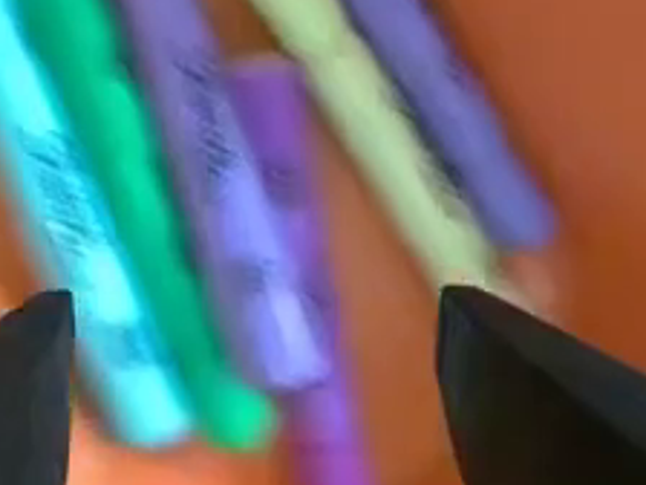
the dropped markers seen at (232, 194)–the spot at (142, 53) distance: 35 mm.
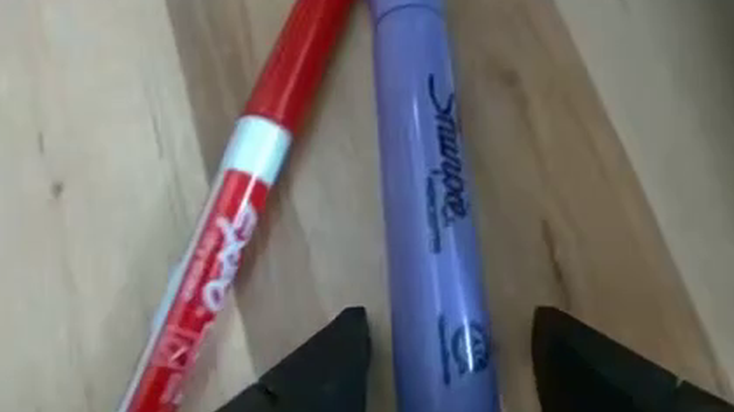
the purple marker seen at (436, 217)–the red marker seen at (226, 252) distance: 39 mm.
